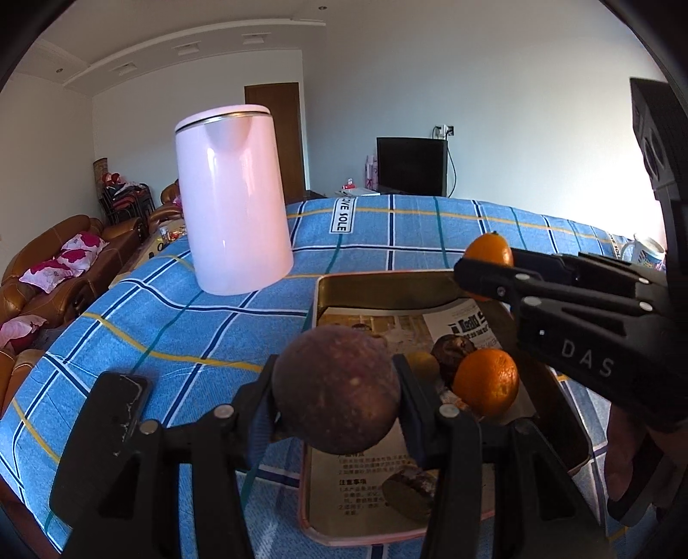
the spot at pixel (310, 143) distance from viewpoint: 370.5 cm.
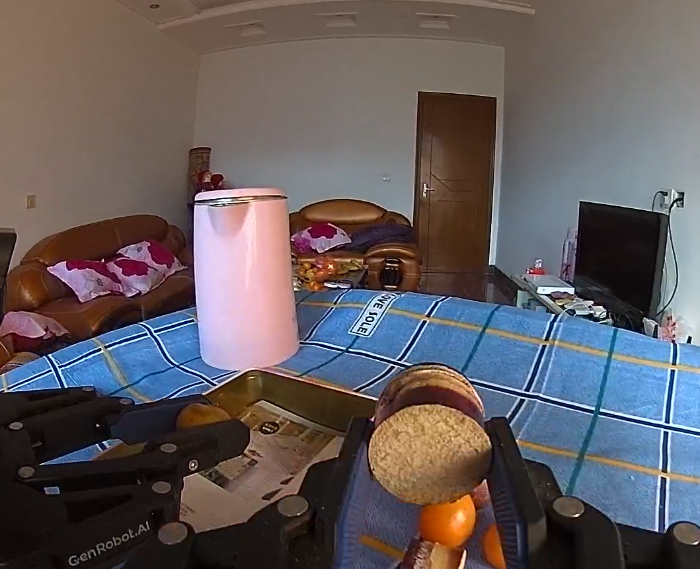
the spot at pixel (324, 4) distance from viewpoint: 322.2 cm.
